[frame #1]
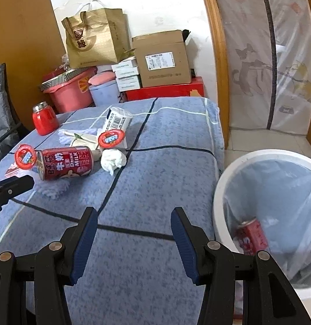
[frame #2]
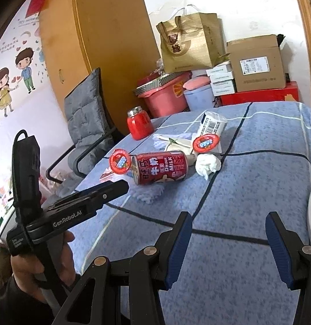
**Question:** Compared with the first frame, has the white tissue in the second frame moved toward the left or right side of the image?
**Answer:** right

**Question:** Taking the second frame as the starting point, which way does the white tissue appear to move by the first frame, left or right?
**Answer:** left

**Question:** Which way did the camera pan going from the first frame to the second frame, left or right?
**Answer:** left

